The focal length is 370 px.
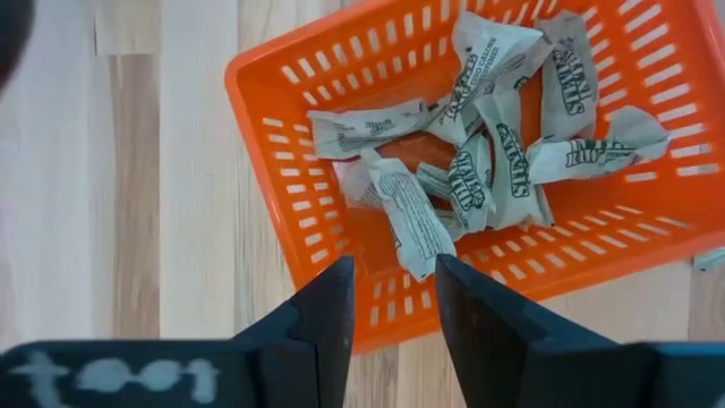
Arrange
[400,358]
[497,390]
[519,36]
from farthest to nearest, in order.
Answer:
1. [400,358]
2. [519,36]
3. [497,390]

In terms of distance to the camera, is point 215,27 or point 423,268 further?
point 215,27

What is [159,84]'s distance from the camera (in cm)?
19.3

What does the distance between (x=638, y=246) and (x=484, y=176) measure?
5.8 centimetres

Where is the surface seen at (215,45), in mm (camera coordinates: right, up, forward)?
(-77, 84, 188)

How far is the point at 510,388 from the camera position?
0.064 m

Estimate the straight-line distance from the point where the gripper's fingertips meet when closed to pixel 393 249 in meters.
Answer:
0.067

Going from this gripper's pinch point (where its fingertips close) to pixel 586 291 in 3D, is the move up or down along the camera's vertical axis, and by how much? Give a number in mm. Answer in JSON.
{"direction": "down", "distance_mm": 20}

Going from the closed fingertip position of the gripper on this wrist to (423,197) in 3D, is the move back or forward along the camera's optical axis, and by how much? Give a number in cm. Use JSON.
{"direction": "forward", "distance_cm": 3.8}

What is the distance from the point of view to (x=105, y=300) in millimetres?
202

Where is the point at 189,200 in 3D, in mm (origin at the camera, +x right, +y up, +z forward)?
(-93, 4, 193)

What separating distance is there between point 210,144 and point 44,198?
0.343 feet

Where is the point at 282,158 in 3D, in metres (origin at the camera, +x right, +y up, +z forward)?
(-0.032, 0.020, 0.144)

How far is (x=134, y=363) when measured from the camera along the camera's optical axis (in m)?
0.035

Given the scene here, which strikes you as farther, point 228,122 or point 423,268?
point 228,122

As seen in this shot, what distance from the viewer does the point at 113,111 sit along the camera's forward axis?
19.7 centimetres

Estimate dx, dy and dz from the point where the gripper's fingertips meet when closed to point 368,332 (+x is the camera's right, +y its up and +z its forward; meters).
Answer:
(-0.009, -0.025, 0.020)

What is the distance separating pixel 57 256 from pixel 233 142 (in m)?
0.124

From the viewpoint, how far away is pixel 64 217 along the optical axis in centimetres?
20.3

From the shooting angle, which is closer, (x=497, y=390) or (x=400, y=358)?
(x=497, y=390)

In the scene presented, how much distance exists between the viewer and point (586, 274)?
0.382 ft

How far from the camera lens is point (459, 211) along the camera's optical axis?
0.149 metres

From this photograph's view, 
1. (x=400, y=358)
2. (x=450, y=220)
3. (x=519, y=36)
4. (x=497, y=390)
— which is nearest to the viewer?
(x=497, y=390)

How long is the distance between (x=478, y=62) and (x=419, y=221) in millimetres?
63

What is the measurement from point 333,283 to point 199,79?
0.516 ft

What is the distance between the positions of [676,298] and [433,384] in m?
0.118

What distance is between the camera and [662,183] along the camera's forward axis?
0.140m
